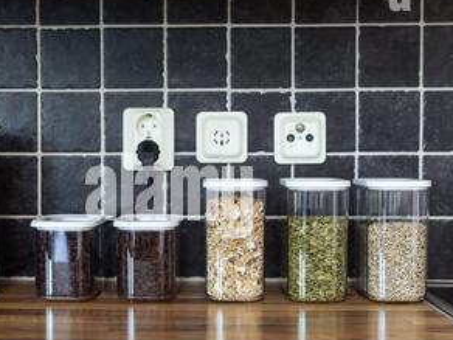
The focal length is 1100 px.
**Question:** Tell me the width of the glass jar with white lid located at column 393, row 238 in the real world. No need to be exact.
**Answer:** Approx. 0.1 metres

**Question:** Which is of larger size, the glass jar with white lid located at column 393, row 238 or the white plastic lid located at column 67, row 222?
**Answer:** The glass jar with white lid

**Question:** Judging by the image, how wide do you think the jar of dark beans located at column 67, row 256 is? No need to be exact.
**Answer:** Approx. 0.1 metres

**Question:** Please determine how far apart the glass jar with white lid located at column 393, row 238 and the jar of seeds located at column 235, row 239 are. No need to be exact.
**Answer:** Approx. 0.2 metres

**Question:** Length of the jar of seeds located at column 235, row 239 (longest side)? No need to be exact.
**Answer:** Approx. 0.2 metres

